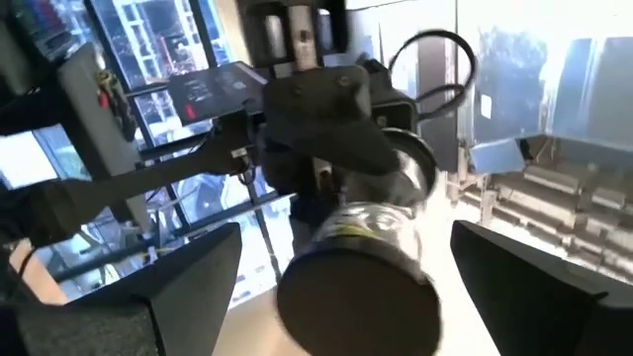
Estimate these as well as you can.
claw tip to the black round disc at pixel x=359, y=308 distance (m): 0.03
